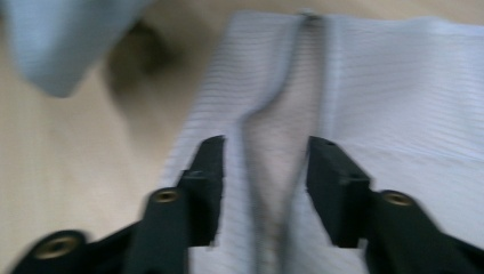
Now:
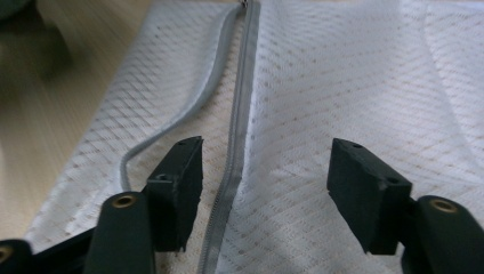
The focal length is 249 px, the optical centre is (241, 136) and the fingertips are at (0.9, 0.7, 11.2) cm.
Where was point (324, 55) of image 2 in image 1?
[374, 62]
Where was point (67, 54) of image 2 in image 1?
[168, 51]
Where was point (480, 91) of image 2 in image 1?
out of view
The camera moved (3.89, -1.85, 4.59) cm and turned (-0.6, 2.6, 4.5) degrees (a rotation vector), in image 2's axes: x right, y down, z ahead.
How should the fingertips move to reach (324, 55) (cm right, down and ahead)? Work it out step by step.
Match in image 1: (374, 62)
Lens distortion: small
With the camera's turn undone = (374, 62) rotated by (0.6, -2.6, -4.5) degrees = (354, 51)
Shift in x = 354 - 324 = 30 px
Pixels from centre = 354 - 241 = 113 px
Depth = (focal length * move right - pixels from centre * move ahead) / shift = (249 * 3.89 - 113 * 4.59) / 30 = (968.61 - 518.67) / 30 = 449.94 / 30 = 15.0 cm
Right of the camera = (x - centre x) * depth / focal length = (324 - 241) * 15.0 / 249 = 5.0 cm
Down from the camera = (y - centre y) * depth / focal length = (55 - 136) * 15.0 / 249 = -4.9 cm
Offset = (right, down, depth) - fingertips = (5.0, -4.9, 15.0) - (0.9, 0.7, 11.2) = (4.1, -5.6, 3.8) cm
Would closing now pinch that exact spot? no
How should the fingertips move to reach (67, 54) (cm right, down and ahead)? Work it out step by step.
Match in image 1: (168, 51)
Lens distortion: small
With the camera's turn undone = (168, 51) rotated by (0.6, -2.6, -4.5) degrees = (149, 53)
Shift in x = 149 - 67 = 82 px
Pixels from centre = 149 - 241 = -92 px
Depth = (focal length * move right - pixels from centre * move ahead) / shift = (249 * 3.89 - (-92) * 4.59) / 82 = (968.61 - (-422.28)) / 82 = 1390.89 / 82 = 17.0 cm
Right of the camera ~ -12.0 cm
Down from the camera ~ -5.7 cm
Offset = (right, down, depth) - fingertips = (-12.0, -5.7, 17.0) - (0.9, 0.7, 11.2) = (-12.9, -6.4, 5.8) cm
Would closing now pinch that exact spot? no
